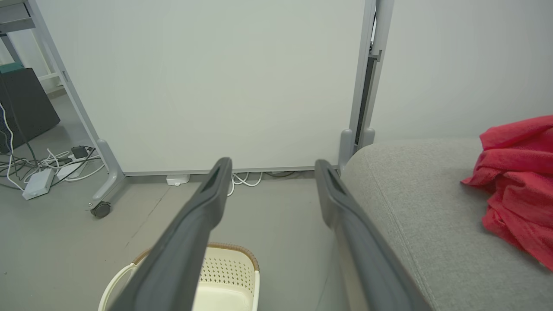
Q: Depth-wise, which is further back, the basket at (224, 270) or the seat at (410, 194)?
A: The basket
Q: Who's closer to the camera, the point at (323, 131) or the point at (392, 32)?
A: The point at (392, 32)
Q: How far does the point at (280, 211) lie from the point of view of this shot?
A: 772 millimetres
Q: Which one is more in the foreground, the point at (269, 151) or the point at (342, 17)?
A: The point at (342, 17)
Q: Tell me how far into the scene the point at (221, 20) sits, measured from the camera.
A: 595 millimetres
